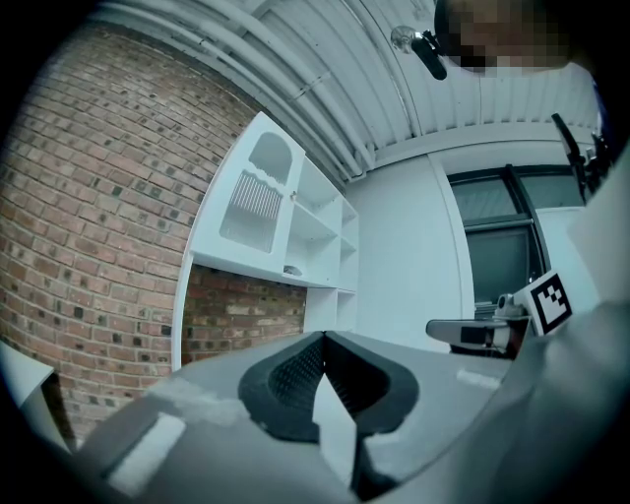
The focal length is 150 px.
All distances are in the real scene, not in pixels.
Euclidean the spot at pixel (201,251)–the spot at pixel (376,185): 166.7 cm
the spot at pixel (302,320) z-depth: 98.3 cm
dist the spot at pixel (351,119) to the spot at pixel (302,320): 190.8 cm
the spot at pixel (351,119) z-depth: 118.7 cm
measured depth of the spot at pixel (326,243): 92.3 cm
the spot at pixel (370,198) distance from viewpoint: 148.3 cm
more distant: the spot at pixel (376,185) or the spot at pixel (201,251): the spot at pixel (376,185)
